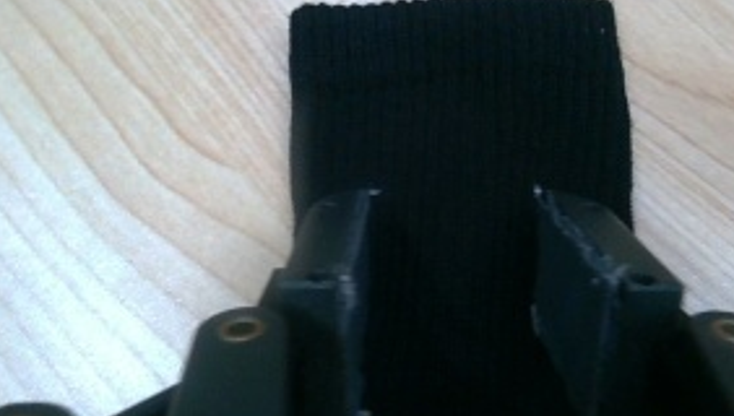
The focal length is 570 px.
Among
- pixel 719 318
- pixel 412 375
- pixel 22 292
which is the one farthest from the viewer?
pixel 22 292

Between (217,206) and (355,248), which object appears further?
(217,206)

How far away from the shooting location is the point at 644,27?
0.129 meters

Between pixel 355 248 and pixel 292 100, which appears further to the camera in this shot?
pixel 292 100

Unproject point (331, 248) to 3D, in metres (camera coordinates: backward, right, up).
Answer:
(-0.077, -0.005, -0.005)

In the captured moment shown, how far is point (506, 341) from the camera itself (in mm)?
91

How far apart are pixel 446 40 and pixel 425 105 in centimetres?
1.4

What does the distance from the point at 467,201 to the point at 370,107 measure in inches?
0.96

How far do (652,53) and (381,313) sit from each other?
89mm

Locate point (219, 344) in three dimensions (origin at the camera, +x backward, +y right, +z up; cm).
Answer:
(-6.5, -1.7, -1.6)

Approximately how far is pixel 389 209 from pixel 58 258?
7.0 cm

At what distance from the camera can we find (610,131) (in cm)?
10.2

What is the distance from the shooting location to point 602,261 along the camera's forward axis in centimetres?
7.4

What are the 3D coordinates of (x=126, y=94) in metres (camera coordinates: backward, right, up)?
(-0.129, -0.053, 0.025)

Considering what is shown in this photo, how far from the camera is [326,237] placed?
3.15 inches

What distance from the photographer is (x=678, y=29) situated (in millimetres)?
128

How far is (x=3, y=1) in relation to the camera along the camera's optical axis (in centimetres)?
13.9

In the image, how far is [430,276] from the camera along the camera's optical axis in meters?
0.094

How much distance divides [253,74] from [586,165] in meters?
0.075

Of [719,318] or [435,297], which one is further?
[435,297]

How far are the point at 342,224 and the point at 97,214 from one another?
0.064m

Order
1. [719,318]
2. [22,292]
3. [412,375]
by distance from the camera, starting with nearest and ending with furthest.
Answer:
1. [719,318]
2. [412,375]
3. [22,292]

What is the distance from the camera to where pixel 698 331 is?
66 millimetres
